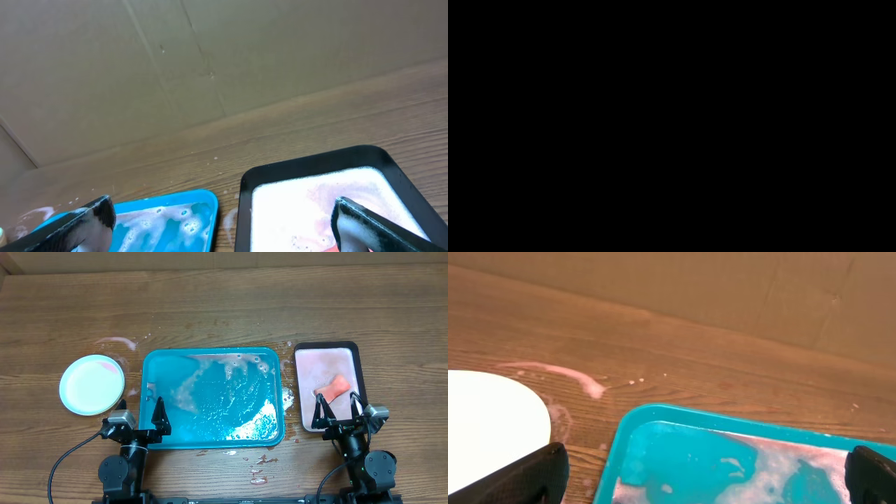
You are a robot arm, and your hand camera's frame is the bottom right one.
**Question:** In which lateral direction, left or right, does the tray at (690, 463) sit relative to the gripper?
**Answer:** Left

**Question:** What lateral offset do the fingertips have to make up to be aligned with the plate at (477, 428)?
**Answer:** 21.1 centimeters left

**Question:** At what distance from the camera does the plate at (477, 428) appear?
**Answer:** 26.1 centimeters

**Question:** Would a 7 centimeters advance of the TCP along its approach vector fall short of the tray at (690, 463)?
**Answer:** Yes

